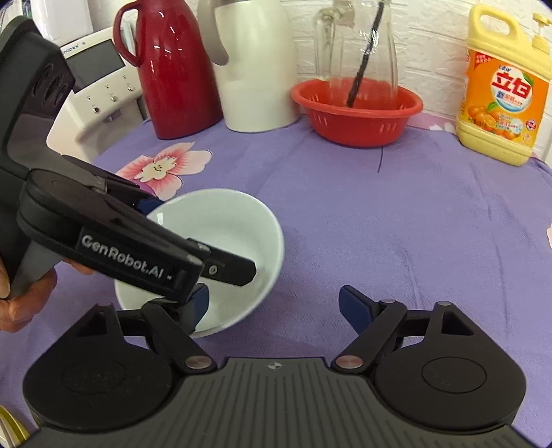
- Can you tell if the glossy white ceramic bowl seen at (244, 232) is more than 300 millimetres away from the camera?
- No
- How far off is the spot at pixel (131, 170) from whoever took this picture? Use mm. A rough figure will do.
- Approx. 348 millimetres
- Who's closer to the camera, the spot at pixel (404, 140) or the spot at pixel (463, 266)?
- The spot at pixel (463, 266)
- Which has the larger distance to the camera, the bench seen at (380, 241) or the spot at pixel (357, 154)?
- The spot at pixel (357, 154)
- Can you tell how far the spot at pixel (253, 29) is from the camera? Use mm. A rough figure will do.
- Approx. 272 millimetres
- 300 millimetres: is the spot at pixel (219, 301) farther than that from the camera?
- No
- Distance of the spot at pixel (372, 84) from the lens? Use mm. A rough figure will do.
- Approx. 286 millimetres
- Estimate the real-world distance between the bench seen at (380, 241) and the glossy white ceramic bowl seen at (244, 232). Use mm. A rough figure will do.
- Approx. 114 millimetres
